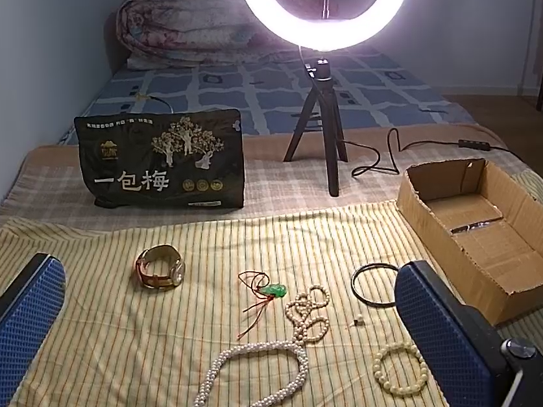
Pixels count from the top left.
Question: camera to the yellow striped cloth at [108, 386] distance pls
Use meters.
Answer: 0.315 m.

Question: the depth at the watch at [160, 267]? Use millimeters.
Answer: 470 mm.

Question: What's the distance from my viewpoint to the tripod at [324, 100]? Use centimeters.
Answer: 59.5 cm.

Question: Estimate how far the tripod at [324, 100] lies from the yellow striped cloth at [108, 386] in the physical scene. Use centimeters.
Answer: 48.3 cm.

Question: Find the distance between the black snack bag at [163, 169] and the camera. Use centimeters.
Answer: 56.1 cm.

